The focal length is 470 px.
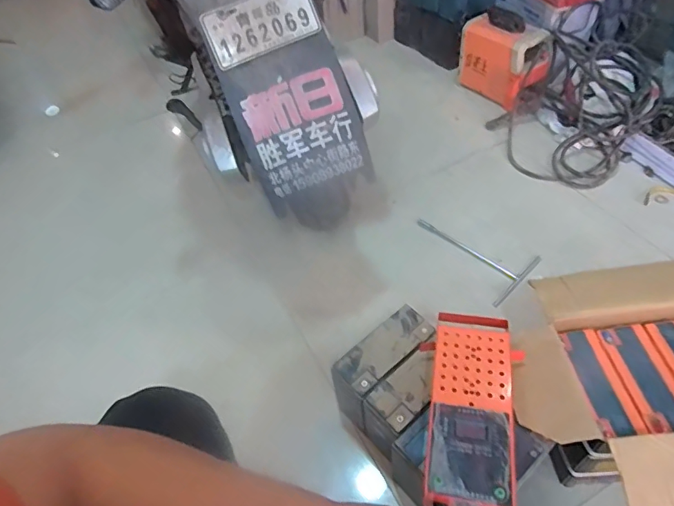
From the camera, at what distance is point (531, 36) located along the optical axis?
132.9 cm

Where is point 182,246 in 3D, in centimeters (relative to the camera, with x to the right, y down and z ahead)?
(-41.7, -1.6, 126.4)

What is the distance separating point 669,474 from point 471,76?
1259 mm

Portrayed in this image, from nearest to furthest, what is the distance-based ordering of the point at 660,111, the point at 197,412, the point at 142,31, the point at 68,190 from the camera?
the point at 197,412, the point at 660,111, the point at 68,190, the point at 142,31

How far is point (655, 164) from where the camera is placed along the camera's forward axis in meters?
1.181

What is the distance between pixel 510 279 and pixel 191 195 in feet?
2.926

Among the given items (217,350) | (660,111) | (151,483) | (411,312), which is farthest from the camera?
(660,111)

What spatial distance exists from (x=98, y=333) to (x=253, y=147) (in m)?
0.652

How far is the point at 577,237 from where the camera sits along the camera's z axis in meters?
1.092

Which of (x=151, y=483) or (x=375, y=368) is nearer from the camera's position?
(x=151, y=483)

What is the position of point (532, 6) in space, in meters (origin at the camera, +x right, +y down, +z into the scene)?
(0.581, -0.731, 1.397)

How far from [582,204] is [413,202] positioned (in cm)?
41.1

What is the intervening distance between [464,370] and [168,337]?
754 mm

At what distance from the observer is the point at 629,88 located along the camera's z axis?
126.7 cm

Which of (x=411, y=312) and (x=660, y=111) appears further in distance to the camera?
(x=660, y=111)

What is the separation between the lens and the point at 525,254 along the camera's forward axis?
3.598ft

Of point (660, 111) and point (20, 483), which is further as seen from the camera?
point (660, 111)

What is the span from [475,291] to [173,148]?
1.034m

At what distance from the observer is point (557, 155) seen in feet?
4.155

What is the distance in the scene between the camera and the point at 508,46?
1371 mm

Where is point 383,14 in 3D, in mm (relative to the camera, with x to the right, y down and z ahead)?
(176, -900, 1774)

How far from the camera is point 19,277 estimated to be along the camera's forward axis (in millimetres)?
1294

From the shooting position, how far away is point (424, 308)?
1.067 metres
